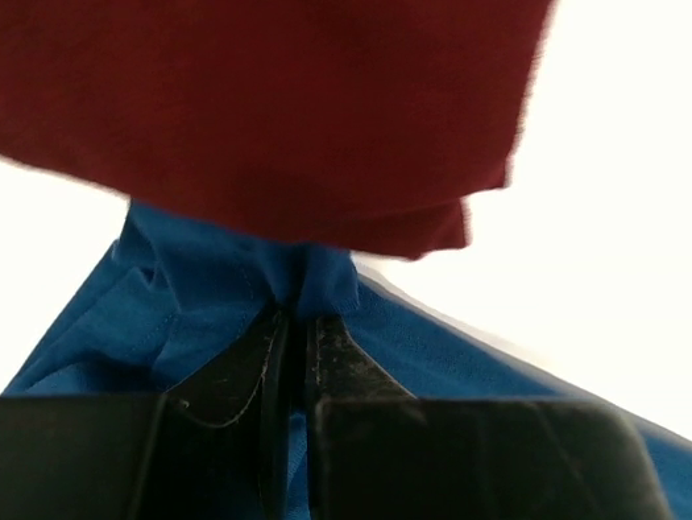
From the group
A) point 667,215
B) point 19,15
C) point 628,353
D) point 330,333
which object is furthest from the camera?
point 628,353

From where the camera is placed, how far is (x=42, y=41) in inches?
3.11

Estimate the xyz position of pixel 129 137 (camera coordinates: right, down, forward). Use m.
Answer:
(-0.038, -0.021, 0.088)

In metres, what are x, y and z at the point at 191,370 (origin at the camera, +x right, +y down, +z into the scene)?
(-0.044, 0.032, 0.147)

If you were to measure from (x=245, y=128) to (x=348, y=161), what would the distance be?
1.9 cm

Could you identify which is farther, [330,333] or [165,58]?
[330,333]

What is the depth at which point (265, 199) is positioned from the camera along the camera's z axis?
9.7 cm

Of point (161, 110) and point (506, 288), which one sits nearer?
point (161, 110)

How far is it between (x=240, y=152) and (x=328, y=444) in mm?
68

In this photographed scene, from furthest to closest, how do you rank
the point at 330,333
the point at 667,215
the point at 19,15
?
1. the point at 667,215
2. the point at 330,333
3. the point at 19,15

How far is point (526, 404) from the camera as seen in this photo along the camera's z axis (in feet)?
0.110

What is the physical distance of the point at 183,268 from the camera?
5.14 inches

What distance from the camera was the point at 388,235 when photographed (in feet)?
0.346

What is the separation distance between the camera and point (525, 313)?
0.478 feet

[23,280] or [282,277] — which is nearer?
[282,277]

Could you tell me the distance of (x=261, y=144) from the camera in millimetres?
89

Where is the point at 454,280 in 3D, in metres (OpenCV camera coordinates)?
(0.029, 0.005, 0.142)

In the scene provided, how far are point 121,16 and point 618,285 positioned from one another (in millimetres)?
132

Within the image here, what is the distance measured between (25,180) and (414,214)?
0.105 meters

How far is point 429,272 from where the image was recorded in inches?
5.56

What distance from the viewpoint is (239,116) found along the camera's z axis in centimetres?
8.7

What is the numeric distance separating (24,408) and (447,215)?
8.4 centimetres

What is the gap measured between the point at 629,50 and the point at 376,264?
0.250 ft
